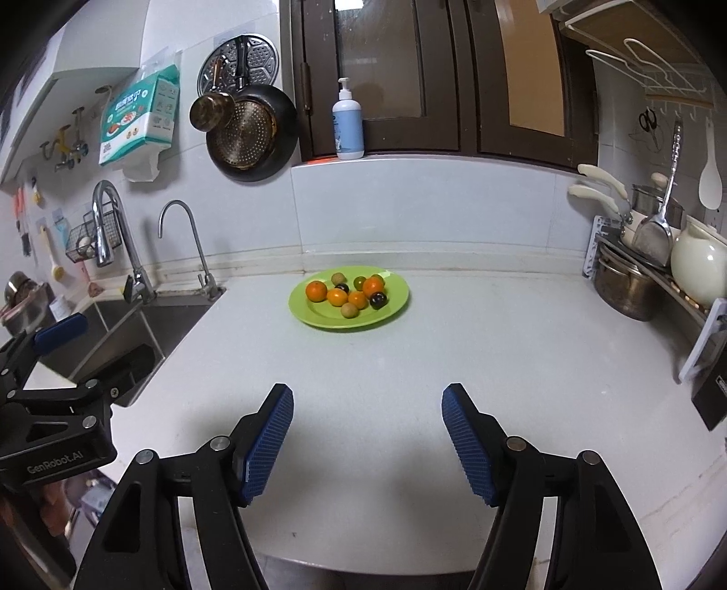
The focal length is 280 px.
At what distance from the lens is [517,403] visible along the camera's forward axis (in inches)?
11.52

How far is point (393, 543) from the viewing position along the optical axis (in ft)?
0.581

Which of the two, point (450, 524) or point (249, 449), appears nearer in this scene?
point (249, 449)

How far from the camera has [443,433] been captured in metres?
0.274

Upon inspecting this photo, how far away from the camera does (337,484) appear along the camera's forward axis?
9.13 inches

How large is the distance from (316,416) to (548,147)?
0.729 meters

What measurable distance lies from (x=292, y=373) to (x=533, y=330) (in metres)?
0.384

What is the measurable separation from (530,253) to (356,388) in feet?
1.670

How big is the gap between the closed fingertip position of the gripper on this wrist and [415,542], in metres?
0.173

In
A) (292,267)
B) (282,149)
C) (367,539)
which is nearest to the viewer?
(367,539)

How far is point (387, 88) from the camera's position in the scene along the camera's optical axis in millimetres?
475

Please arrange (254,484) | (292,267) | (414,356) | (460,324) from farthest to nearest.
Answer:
(292,267) → (460,324) → (414,356) → (254,484)

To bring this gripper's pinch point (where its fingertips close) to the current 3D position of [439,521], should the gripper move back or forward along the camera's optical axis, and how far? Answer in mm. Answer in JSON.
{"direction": "forward", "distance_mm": 62}

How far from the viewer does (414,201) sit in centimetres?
54.3

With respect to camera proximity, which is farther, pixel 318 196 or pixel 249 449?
pixel 318 196

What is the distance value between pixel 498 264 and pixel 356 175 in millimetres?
366

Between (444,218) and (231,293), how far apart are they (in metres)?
0.497

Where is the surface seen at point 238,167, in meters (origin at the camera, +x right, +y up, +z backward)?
(-0.269, 0.301, -0.484)

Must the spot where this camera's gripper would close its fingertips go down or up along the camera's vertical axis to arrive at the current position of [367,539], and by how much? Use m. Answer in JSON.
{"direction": "down", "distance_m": 0.161}

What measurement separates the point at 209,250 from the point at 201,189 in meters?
0.167

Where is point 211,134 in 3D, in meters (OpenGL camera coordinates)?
(-0.329, 0.375, -0.436)

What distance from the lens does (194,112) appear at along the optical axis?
1.189 ft

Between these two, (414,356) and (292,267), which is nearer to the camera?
(414,356)

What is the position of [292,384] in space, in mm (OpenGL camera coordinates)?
(-98, -96, -349)

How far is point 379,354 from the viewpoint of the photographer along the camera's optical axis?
39.0 centimetres

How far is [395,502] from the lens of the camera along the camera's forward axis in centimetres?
21.3

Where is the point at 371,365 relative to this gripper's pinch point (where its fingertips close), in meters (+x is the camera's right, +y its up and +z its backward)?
(0.005, -0.037, -0.242)
